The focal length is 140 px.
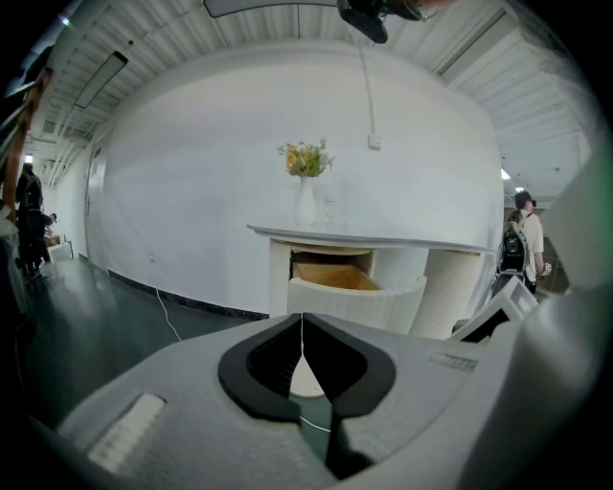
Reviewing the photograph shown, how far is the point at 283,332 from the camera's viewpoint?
0.078 m

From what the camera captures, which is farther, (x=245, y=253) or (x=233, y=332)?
(x=245, y=253)

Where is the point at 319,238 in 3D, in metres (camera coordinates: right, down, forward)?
(0.028, -0.007, 0.276)

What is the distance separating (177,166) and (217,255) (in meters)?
0.784

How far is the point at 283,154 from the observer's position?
22.12 inches

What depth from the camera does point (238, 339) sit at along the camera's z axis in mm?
64

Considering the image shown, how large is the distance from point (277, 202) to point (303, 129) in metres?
0.516

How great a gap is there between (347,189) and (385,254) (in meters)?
0.491

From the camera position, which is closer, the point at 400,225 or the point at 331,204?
the point at 331,204

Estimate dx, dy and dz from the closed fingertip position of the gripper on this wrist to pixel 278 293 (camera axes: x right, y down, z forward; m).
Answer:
(-0.099, 0.123, 0.370)

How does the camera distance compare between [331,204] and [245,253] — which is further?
[245,253]

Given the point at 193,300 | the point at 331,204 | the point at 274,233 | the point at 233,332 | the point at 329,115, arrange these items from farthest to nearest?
the point at 193,300, the point at 329,115, the point at 331,204, the point at 274,233, the point at 233,332

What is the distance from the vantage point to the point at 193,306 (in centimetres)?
97.5

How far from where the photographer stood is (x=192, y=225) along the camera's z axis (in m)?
0.885

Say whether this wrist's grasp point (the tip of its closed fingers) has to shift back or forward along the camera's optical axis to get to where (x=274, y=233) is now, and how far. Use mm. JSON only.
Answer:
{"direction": "forward", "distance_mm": 196}

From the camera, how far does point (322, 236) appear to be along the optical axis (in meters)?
0.272

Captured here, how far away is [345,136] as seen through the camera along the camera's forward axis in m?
0.802

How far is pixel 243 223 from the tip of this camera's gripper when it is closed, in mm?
885

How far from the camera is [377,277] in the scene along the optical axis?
901 millimetres

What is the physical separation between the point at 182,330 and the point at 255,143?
1366 mm

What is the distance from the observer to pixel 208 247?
90.6cm

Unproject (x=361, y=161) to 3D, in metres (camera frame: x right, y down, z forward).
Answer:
(0.367, -0.524, 0.824)

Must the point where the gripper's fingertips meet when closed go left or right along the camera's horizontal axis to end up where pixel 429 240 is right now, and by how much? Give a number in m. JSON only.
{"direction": "right", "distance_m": 0.352}

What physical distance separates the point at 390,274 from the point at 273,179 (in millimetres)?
994

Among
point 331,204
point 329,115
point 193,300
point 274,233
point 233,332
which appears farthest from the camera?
point 193,300

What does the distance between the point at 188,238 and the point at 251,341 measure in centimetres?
118.0

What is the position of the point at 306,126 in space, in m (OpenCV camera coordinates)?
(0.009, -0.757, 0.795)
